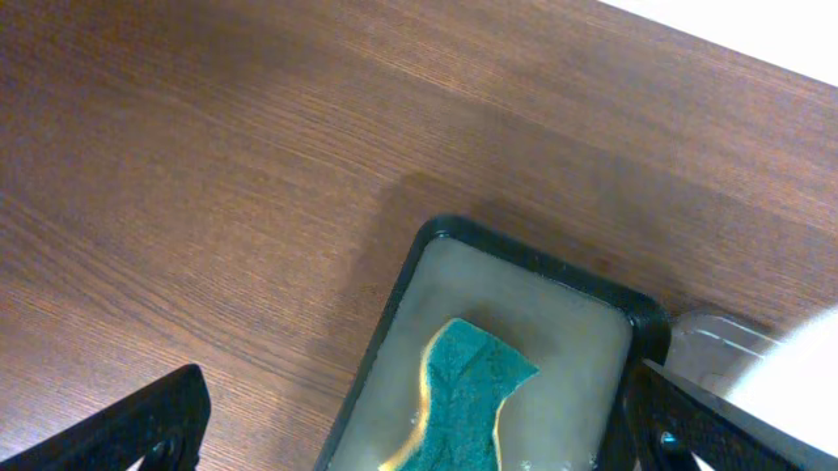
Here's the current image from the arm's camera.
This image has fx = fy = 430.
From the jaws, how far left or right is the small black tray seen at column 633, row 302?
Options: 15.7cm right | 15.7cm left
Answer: 15.7cm right
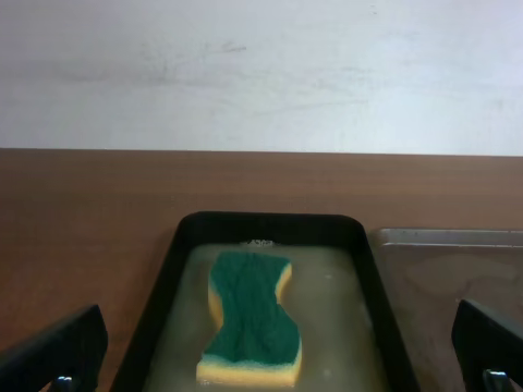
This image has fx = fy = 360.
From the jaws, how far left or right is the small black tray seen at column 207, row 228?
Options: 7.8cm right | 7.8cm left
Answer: 7.8cm left
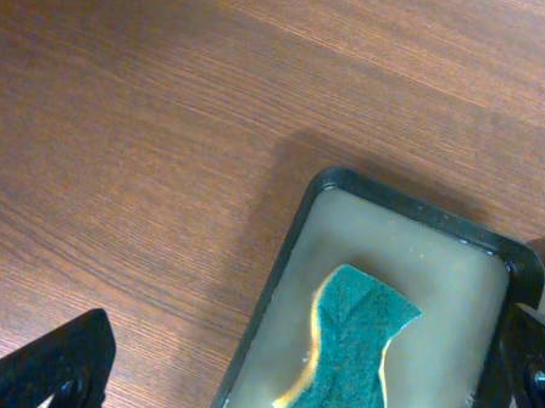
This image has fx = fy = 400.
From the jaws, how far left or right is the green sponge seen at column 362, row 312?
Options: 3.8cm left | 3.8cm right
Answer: 3.8cm right
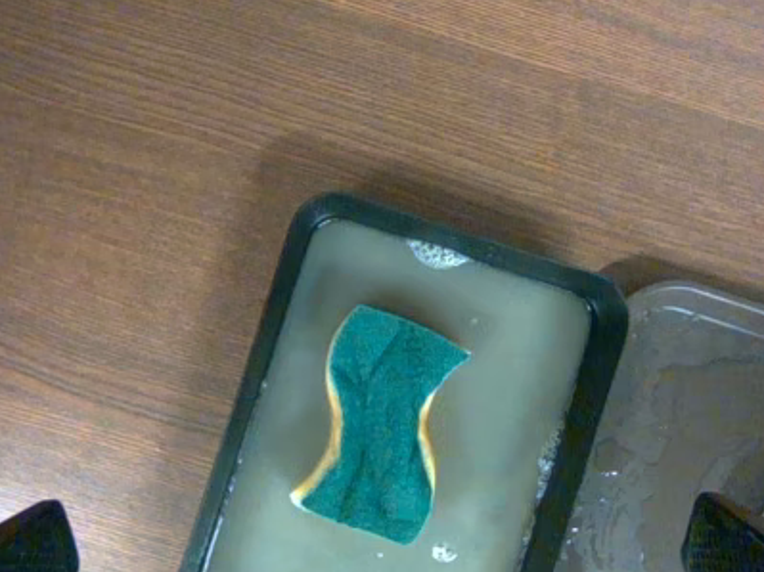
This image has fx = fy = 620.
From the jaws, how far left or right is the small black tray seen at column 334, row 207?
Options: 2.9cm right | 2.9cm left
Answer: 2.9cm left
